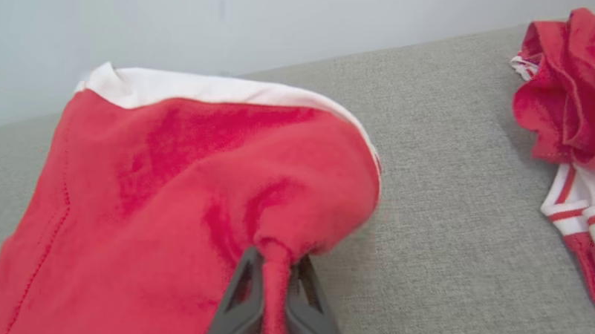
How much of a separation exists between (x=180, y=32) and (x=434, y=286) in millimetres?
483

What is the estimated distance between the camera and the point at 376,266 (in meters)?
0.181

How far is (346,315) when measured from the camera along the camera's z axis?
0.166 metres

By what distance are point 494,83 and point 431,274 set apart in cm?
15.4

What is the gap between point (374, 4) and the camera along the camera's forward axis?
503 millimetres

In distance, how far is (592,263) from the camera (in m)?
0.156

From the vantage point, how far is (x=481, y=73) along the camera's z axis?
274 mm

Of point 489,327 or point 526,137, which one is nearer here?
point 489,327

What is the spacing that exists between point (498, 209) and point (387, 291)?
0.234 ft

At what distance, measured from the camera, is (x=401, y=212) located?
0.201 meters

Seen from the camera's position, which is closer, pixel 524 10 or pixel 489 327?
pixel 489 327

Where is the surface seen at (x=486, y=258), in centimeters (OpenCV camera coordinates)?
(8.8, 4.3, 17.1)

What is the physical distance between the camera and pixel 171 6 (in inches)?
19.83

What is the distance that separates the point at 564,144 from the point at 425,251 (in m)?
0.084

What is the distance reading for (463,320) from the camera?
0.154 meters

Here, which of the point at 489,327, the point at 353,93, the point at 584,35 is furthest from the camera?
the point at 353,93

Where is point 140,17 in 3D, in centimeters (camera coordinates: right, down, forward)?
(-21.0, -19.6, 51.2)

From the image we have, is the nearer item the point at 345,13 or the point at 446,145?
the point at 446,145

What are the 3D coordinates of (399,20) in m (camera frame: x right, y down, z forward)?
(0.129, -0.186, 0.516)

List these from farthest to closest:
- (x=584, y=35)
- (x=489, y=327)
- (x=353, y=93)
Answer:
1. (x=353, y=93)
2. (x=584, y=35)
3. (x=489, y=327)

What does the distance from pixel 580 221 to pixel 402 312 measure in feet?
0.300

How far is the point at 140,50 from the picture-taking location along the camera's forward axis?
54.0 centimetres

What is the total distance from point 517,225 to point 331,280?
0.094 meters
